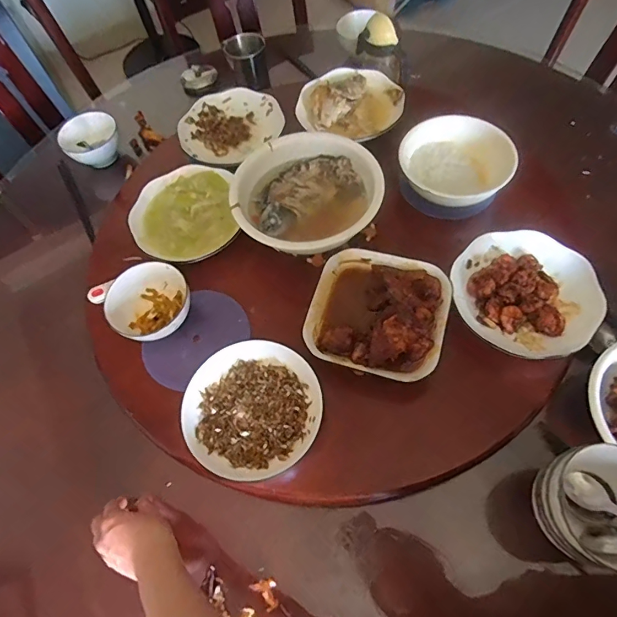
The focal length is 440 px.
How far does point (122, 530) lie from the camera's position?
46.3 centimetres

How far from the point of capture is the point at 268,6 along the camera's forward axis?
4.096 feet

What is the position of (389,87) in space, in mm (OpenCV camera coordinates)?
(148, -404, 801)

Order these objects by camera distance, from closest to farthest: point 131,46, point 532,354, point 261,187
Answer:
1. point 532,354
2. point 261,187
3. point 131,46

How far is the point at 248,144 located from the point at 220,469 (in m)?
0.555

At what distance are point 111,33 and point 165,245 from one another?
2.058 meters

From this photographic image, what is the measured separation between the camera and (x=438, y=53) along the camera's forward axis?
3.152 ft

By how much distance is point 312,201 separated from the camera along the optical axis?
2.181ft

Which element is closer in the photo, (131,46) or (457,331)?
(457,331)

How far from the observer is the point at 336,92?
0.783 meters

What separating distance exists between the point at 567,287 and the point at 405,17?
2.223m

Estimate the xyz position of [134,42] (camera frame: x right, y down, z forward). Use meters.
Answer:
(-0.872, -1.332, 2.185)

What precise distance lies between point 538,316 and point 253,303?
423mm

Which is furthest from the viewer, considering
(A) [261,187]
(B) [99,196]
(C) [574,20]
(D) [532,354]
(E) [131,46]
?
(E) [131,46]

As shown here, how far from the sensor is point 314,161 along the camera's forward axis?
2.281ft

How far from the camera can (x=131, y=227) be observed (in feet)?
2.256

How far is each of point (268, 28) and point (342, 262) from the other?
100.8 cm

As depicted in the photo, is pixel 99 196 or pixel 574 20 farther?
pixel 574 20

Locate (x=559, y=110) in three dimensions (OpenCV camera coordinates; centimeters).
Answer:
(49.2, -38.7, 85.5)

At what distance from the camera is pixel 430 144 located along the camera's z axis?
28.33 inches

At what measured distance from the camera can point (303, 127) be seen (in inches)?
30.10

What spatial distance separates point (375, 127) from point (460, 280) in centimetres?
33.5

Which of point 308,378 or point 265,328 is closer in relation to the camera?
point 308,378
